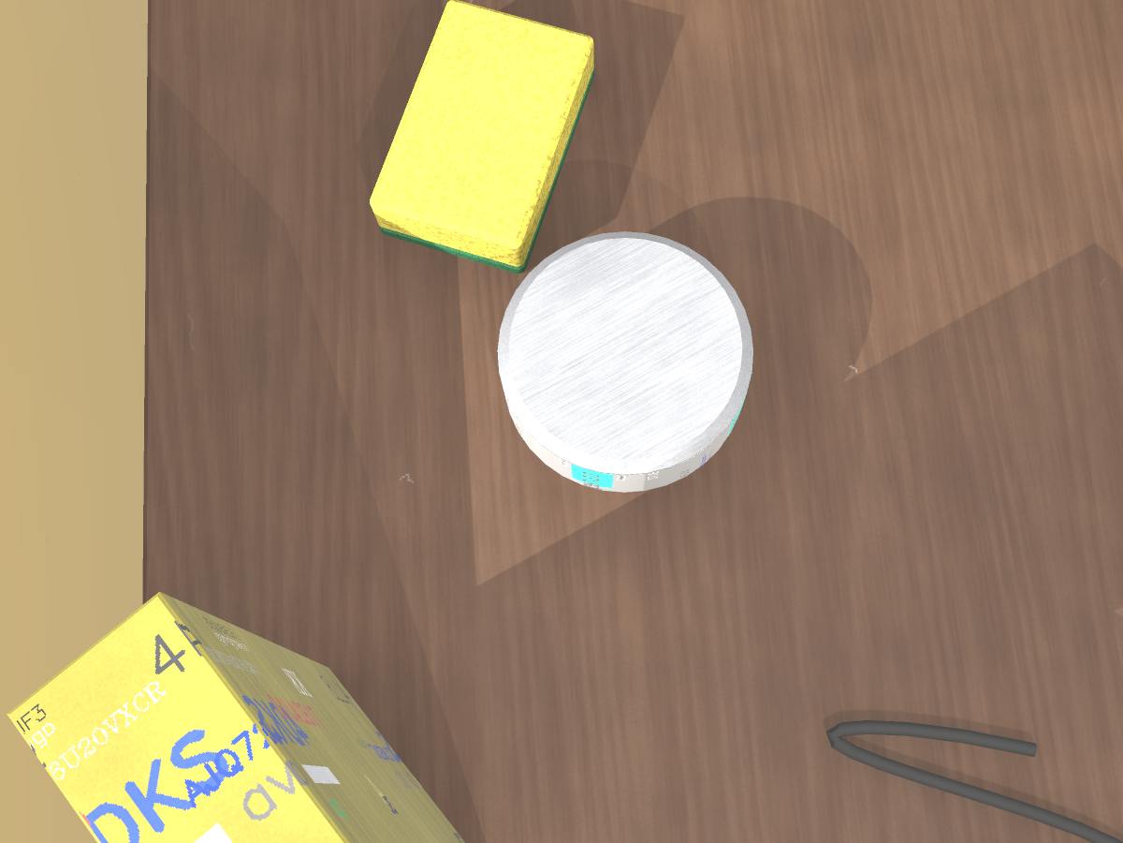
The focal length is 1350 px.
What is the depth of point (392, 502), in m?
0.469
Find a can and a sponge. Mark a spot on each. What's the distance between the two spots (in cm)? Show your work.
Can: pixel (625, 361), depth ≈ 44.3 cm
Sponge: pixel (484, 136), depth ≈ 47.6 cm
Difference in the image plane ≈ 9.4 cm
Depth difference = 47.6 - 44.3 = 3.3 cm
Distance = √(difference in the image plane² + depth difference²) = √(9.4² + 3.3²) = 10.0 cm
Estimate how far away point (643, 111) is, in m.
0.505
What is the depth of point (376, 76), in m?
0.513
